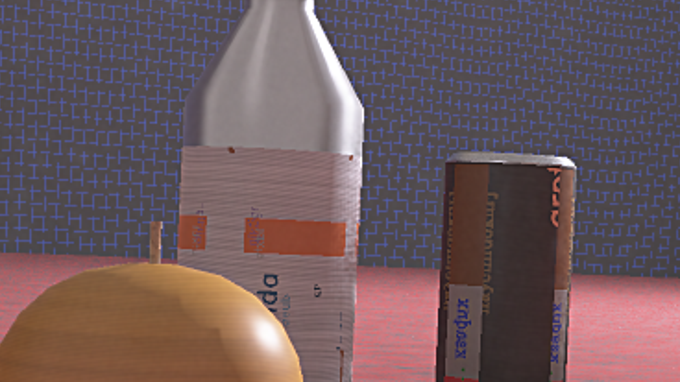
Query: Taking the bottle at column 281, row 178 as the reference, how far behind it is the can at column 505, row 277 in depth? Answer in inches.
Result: 8.2 in
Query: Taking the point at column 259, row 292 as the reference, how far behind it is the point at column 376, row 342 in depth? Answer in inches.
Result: 25.9 in
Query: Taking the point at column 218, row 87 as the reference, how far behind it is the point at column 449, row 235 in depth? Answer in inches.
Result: 8.6 in
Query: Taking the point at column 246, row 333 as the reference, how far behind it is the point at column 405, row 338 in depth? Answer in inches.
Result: 37.8 in
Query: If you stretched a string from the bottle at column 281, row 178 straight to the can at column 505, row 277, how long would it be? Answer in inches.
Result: 9.3 in
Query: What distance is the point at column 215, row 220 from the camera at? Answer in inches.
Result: 25.3 in
